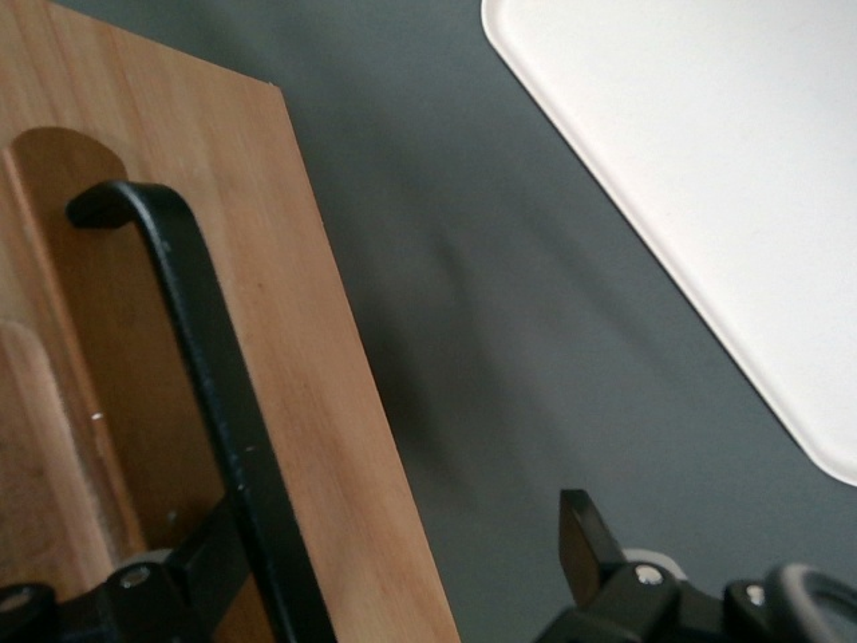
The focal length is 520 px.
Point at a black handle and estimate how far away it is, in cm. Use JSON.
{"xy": [201, 389], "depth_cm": 10.9}
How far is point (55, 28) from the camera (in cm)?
15.3
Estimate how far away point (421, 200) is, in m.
0.384
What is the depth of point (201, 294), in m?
0.114
